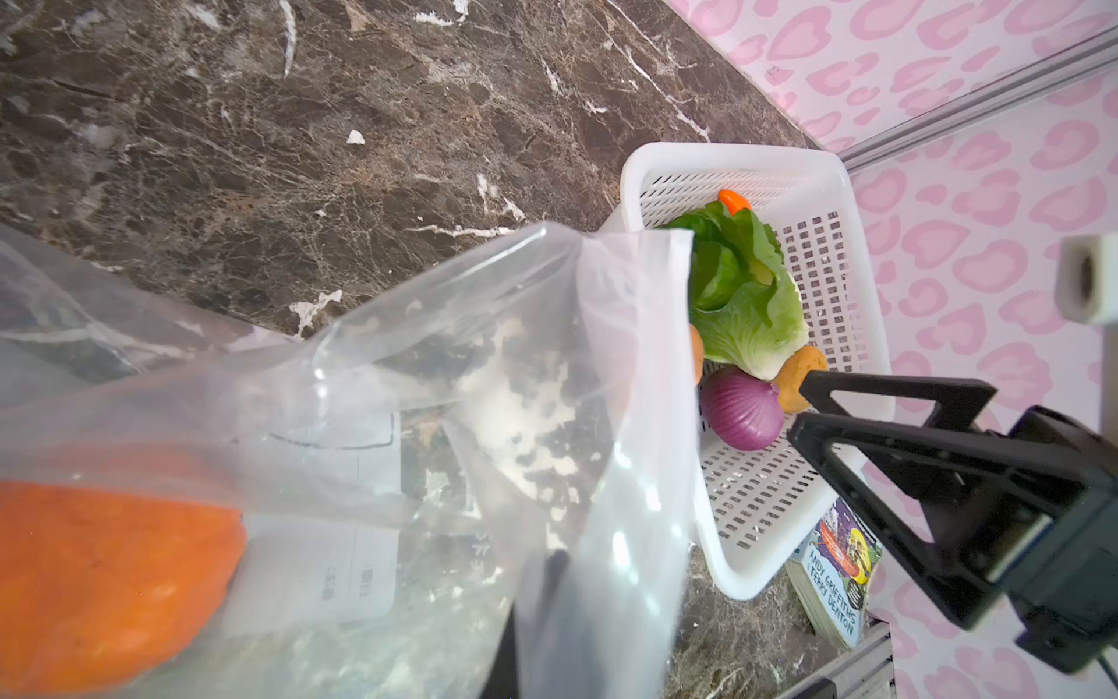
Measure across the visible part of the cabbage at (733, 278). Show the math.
Actual size ≈ 15.5 cm
Endpoints: (705, 206), (773, 378)
Size in the image = sqrt((773 - 705)^2 + (378 - 206)^2) = 185 px
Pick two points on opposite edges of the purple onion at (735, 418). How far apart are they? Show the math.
Actual size ≈ 5.9 cm
Endpoints: (725, 442), (755, 378)
Size in the image = sqrt((755 - 725)^2 + (442 - 378)^2) = 71 px
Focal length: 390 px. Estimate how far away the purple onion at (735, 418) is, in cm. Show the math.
Depth = focal length * actual size / size in the image = 390 * 5.9 / 71 = 32.4 cm
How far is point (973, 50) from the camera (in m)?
0.519
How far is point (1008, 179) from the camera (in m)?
0.561
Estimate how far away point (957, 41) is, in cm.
50.7
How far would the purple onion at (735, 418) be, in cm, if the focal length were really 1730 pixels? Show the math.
Depth = focal length * actual size / size in the image = 1730 * 5.9 / 71 = 143.8 cm
